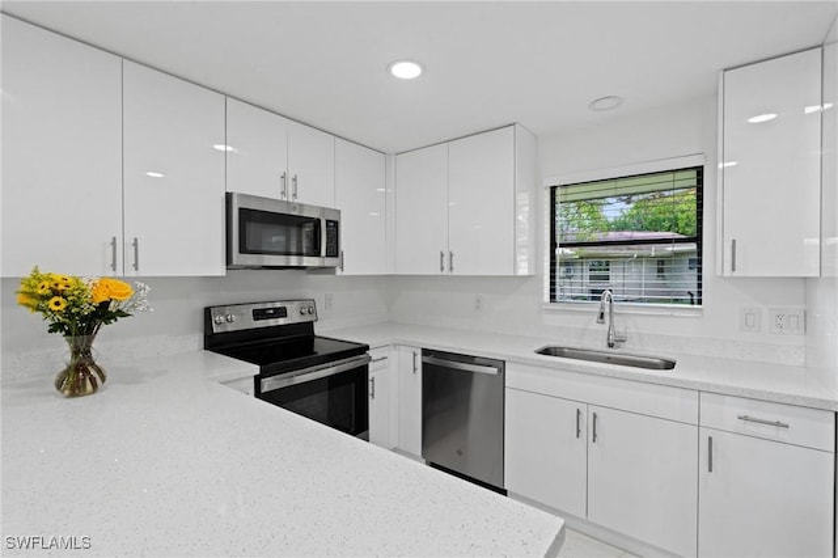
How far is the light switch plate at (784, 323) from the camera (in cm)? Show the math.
Edges: (769, 321), (805, 321)
True span ≈ 17.6 cm
Span in the image = 805 - 769 = 36 px
Focal length ≈ 400 px
Distance = focal length × true span / span in the image = 400 × 17.6 / 36 = 195.6 cm
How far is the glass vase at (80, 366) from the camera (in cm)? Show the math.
Edges: (80, 335), (80, 397)
True span ≈ 21.9 cm
Span in the image = 397 - 335 = 62 px
Distance = focal length × true span / span in the image = 400 × 21.9 / 62 = 141.3 cm
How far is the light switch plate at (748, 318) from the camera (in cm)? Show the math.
Edges: (750, 307), (750, 332)
True span ≈ 12.8 cm
Span in the image = 332 - 307 = 25 px
Distance = focal length × true span / span in the image = 400 × 12.8 / 25 = 204.8 cm
